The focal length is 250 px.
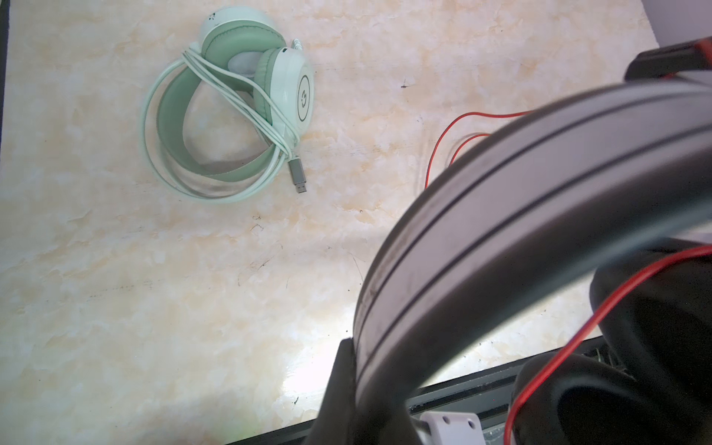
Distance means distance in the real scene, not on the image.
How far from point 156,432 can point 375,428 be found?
36.9 cm

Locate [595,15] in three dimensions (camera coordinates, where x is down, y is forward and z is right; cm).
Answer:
(-37.1, 50.1, 47.6)

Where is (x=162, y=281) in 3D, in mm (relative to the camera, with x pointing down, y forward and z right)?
(80, 304, -242)

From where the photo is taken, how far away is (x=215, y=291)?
31.1cm

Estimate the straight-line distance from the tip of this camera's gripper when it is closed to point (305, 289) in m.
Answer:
0.248

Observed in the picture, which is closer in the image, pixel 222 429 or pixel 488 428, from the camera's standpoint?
pixel 222 429

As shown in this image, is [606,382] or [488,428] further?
[488,428]

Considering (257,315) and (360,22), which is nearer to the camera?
(257,315)

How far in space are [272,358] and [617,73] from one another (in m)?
0.757

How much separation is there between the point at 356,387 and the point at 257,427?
31.7 centimetres

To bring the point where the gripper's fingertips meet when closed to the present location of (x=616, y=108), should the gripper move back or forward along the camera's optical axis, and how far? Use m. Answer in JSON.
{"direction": "back", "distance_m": 0.040}

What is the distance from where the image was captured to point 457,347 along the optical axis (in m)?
0.054

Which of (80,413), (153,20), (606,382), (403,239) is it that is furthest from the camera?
(153,20)

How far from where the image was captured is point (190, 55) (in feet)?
0.931

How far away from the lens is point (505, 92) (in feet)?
1.420

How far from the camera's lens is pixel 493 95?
1.402 ft

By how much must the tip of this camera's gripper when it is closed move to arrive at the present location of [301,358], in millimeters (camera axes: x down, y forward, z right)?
(122, 218, -73)

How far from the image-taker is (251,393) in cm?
29.8

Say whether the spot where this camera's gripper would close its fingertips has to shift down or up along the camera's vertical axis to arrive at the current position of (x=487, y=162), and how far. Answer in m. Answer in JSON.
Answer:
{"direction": "up", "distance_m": 0.062}

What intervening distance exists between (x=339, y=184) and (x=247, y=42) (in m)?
0.189

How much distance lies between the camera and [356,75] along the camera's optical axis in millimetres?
395

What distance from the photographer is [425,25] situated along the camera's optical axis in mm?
433

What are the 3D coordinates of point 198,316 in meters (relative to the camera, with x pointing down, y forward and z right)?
(0.120, 0.304, -0.197)

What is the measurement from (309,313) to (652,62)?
376 mm

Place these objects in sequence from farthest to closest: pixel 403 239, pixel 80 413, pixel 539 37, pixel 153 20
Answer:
pixel 539 37, pixel 153 20, pixel 80 413, pixel 403 239

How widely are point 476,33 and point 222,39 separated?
418 mm

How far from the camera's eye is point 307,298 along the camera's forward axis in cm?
32.6
